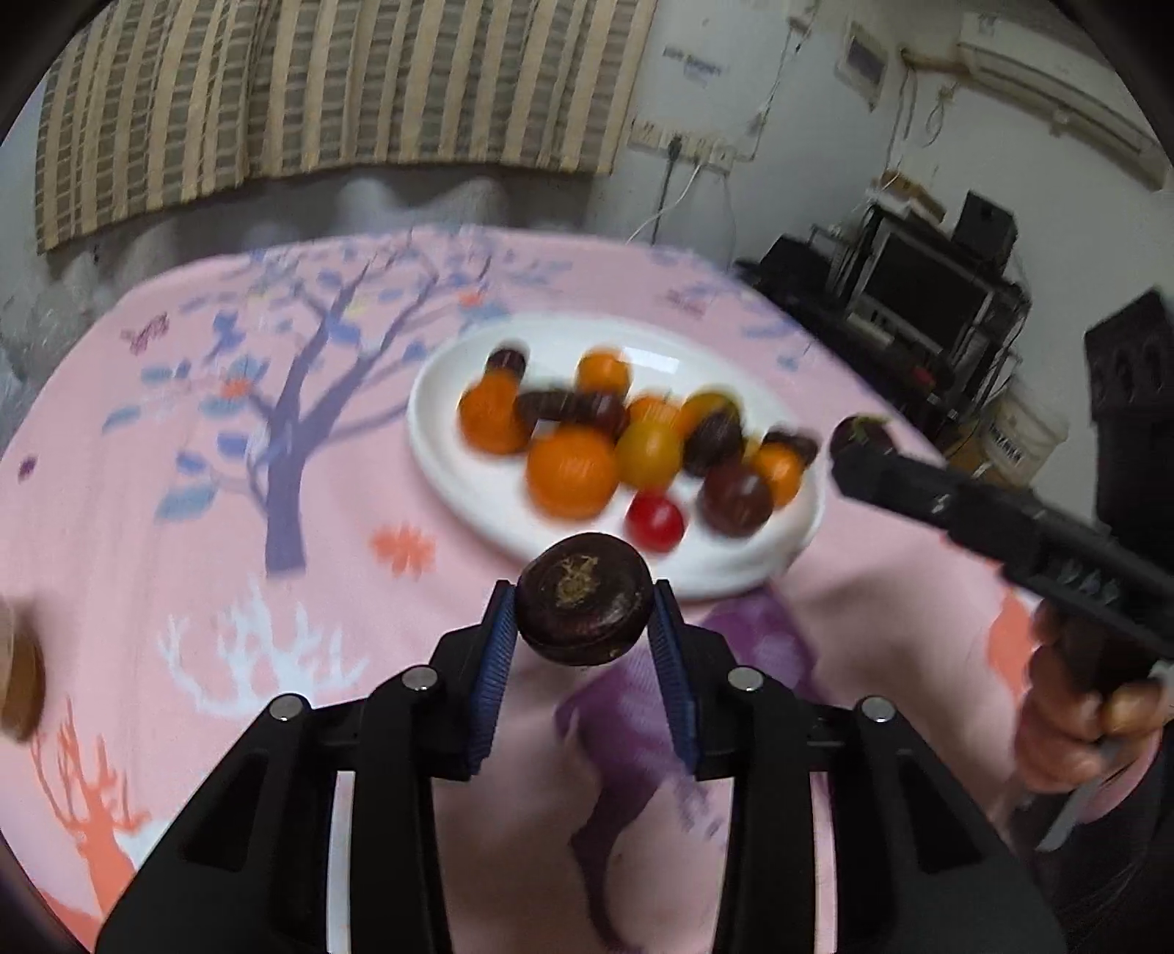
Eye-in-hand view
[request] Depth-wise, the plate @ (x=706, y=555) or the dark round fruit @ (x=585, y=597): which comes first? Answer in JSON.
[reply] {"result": "dark round fruit"}
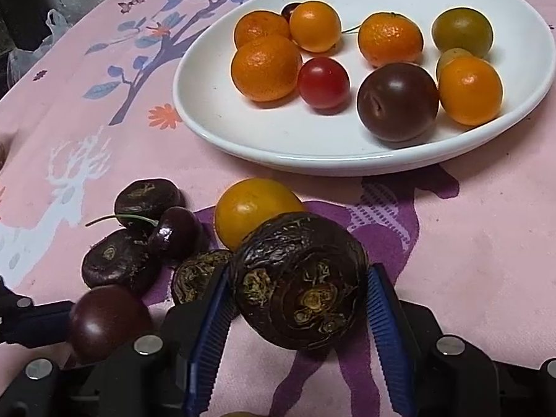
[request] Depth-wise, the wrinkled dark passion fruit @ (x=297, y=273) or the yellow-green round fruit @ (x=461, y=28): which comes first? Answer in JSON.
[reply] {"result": "wrinkled dark passion fruit"}
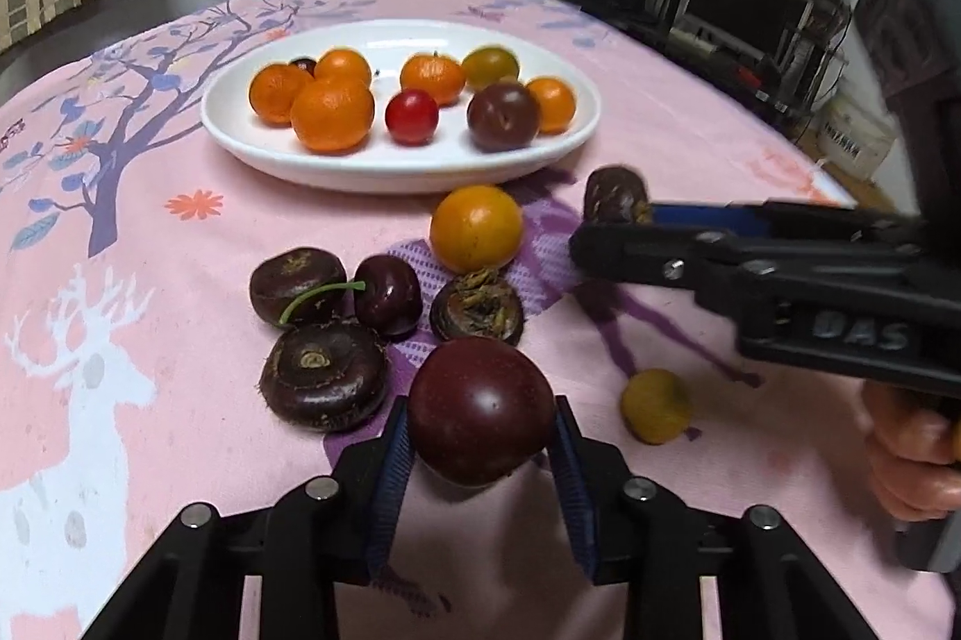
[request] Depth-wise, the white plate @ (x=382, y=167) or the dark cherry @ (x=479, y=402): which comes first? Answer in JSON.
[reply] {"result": "dark cherry"}
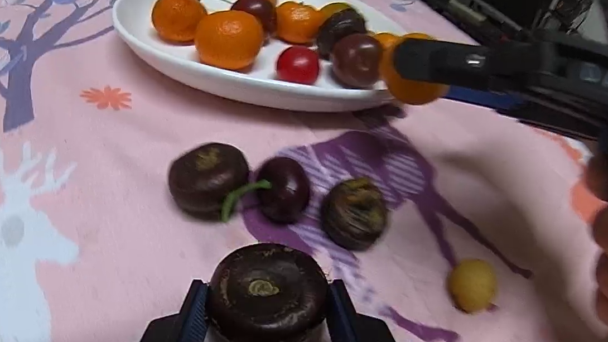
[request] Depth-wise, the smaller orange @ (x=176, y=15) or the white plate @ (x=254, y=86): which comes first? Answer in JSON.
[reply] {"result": "white plate"}
